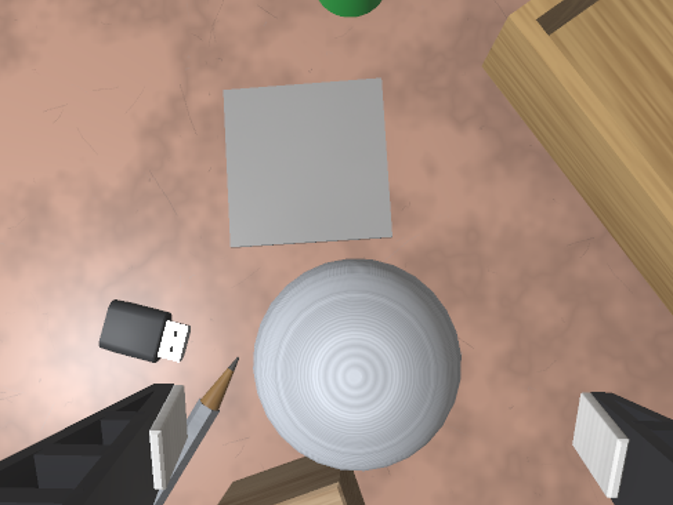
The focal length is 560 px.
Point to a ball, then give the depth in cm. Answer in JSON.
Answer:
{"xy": [357, 364], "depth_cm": 14.8}

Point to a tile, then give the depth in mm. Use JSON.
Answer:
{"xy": [307, 163], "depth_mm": 217}

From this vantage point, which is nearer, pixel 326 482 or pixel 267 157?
pixel 326 482

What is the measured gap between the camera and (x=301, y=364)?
0.500 feet

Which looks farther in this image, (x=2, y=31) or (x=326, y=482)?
(x=2, y=31)

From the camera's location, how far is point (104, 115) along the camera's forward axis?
0.740 ft

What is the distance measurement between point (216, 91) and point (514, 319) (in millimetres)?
148

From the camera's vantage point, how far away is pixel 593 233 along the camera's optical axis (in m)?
0.21

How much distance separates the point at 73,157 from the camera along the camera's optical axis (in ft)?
0.74

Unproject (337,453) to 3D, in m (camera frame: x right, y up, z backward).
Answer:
(0.000, -0.056, -0.156)

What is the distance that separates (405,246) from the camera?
216 mm

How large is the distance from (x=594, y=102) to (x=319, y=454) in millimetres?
138

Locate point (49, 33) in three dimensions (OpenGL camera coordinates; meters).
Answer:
(-0.119, 0.091, -0.229)

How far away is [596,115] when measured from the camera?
176 mm

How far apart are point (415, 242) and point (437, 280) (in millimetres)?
17

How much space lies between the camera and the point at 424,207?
217 millimetres

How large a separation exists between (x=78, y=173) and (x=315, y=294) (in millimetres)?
125

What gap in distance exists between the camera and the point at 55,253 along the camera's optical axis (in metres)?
0.22

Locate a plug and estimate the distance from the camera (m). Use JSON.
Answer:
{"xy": [143, 333], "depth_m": 0.209}

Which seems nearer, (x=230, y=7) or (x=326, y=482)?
(x=326, y=482)

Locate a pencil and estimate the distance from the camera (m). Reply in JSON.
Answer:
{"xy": [198, 429], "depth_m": 0.207}
